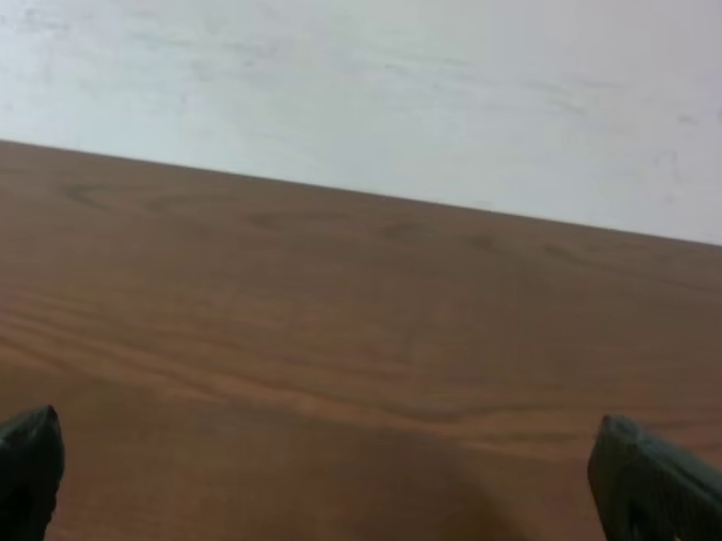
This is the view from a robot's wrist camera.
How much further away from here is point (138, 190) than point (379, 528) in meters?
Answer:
0.283
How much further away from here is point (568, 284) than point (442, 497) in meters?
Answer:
0.210
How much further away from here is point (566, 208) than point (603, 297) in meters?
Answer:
0.112
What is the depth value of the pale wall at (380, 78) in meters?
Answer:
0.542
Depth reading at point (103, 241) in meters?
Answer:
0.455
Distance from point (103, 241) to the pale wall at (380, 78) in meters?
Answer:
0.309
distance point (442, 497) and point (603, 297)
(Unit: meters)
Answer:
0.277
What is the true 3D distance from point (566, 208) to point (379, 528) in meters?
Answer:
0.438
